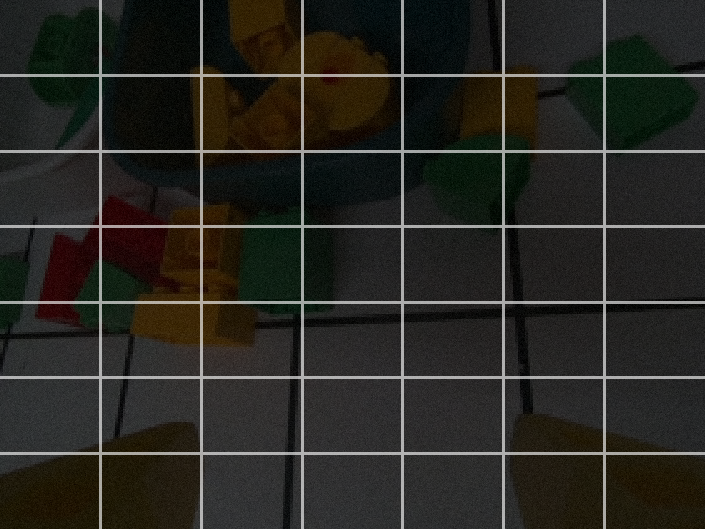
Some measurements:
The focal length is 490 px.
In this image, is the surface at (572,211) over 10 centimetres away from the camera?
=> yes
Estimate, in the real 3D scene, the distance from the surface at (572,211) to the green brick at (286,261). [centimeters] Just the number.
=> 12.1
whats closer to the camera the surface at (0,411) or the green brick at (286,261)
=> green brick at (286,261)
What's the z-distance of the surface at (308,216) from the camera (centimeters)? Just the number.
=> 21.4
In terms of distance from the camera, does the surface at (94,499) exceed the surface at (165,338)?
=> no
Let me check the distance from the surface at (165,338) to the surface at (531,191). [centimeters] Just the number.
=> 18.5
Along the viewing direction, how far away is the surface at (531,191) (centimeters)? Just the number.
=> 21.3
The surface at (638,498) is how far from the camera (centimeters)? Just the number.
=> 7.0
